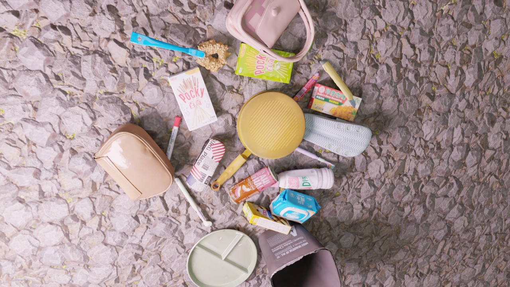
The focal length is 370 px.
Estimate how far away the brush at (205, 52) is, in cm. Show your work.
Opposite edges: (132, 32), (223, 65)
Physical span across the line of sight ≈ 24.7 cm
Span in the image = sqrt((223 - 132)^2 + (65 - 32)^2) = 97 px
Depth = focal length * physical span / span in the image = 370 * 24.7 / 97 = 94.2 cm
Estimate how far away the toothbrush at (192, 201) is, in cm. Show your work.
Opposite edges: (174, 178), (210, 226)
Physical span across the line of sight ≈ 17.8 cm
Span in the image = sqrt((210 - 174)^2 + (226 - 178)^2) = 60 px
Depth = focal length * physical span / span in the image = 370 * 17.8 / 60 = 109.8 cm
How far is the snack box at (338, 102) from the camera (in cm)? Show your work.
Opposite edges: (311, 95), (357, 111)
Physical span across the line of sight ≈ 14.8 cm
Span in the image = sqrt((357 - 311)^2 + (111 - 95)^2) = 49 px
Depth = focal length * physical span / span in the image = 370 * 14.8 / 49 = 111.8 cm
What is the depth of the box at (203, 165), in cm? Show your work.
Opposite edges: (218, 139), (192, 189)
Physical span across the line of sight ≈ 16.0 cm
Span in the image = sqrt((218 - 192)^2 + (189 - 139)^2) = 56 px
Depth = focal length * physical span / span in the image = 370 * 16.0 / 56 = 105.7 cm
